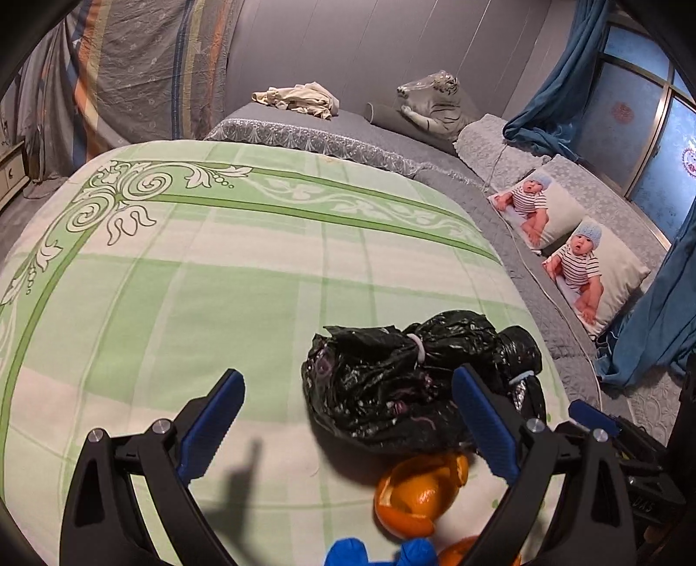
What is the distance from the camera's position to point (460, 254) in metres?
0.333

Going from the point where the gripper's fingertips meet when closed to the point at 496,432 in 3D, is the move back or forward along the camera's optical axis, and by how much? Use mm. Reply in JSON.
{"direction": "back", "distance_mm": 61}

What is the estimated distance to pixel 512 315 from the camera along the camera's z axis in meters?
0.282

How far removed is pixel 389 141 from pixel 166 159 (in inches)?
50.81

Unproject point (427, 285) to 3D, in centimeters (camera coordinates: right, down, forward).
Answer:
(8.2, -1.2, 27.1)

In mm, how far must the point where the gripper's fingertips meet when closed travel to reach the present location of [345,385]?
11

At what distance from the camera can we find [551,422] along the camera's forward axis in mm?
190

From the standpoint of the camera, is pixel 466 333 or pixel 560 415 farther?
pixel 560 415

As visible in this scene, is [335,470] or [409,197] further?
[409,197]

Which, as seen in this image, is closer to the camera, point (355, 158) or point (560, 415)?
point (560, 415)

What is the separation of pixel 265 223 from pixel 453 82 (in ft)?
6.259

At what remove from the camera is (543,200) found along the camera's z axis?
901 millimetres

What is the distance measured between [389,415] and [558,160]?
168.8 cm

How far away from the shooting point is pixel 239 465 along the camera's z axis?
120 mm

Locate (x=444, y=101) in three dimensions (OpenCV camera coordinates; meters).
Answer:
(0.700, -1.414, 1.471)

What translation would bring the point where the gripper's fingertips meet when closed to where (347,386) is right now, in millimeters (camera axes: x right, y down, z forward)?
(0, 11, 2)

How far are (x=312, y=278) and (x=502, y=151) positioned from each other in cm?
175.7

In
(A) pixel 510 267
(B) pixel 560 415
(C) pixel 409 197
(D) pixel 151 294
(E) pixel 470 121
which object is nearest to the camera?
(D) pixel 151 294

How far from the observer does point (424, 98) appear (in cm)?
145.7

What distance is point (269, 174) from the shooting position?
0.323 m

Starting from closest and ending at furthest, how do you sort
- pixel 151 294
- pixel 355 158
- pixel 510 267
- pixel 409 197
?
pixel 151 294 < pixel 409 197 < pixel 510 267 < pixel 355 158

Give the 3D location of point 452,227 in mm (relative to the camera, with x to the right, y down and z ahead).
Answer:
(158, -104, 377)

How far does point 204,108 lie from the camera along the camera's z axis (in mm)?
1109

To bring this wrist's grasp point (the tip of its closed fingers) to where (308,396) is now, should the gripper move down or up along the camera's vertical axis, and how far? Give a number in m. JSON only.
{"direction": "down", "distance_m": 0.028}

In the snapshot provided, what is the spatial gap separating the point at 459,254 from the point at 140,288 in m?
0.357

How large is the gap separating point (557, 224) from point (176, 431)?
1.289 meters

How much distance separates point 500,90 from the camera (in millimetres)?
1505
